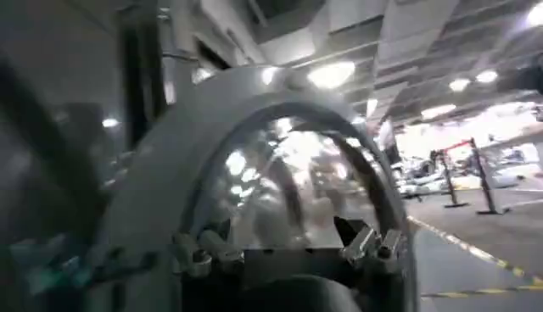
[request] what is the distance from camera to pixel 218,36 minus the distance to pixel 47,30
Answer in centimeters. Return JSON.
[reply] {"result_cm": 36.1}
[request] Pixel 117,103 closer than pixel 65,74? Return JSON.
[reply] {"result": false}
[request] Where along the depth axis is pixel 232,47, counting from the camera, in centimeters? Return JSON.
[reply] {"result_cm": 66.3}
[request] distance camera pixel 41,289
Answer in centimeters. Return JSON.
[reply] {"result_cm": 20.3}
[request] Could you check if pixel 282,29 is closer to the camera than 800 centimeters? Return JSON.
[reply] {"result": true}
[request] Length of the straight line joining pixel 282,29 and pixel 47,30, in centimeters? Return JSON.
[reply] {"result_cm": 524.3}
